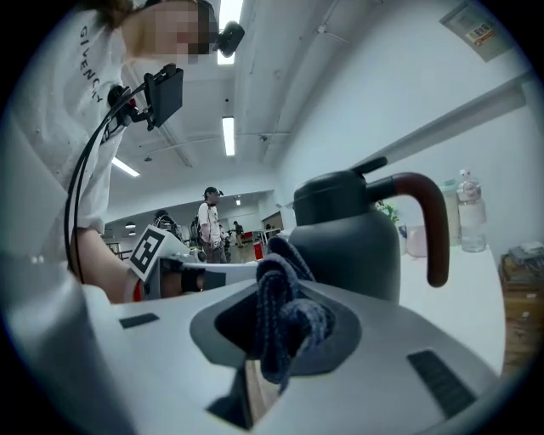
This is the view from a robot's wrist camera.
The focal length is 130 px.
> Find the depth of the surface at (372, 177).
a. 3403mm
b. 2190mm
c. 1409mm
c
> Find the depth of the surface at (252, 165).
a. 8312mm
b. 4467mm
b
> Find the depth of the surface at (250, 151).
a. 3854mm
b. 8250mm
a
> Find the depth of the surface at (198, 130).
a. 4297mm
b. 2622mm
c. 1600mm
b
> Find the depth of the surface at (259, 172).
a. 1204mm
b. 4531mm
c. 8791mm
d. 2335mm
b
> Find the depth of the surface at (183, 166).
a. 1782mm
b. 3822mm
b
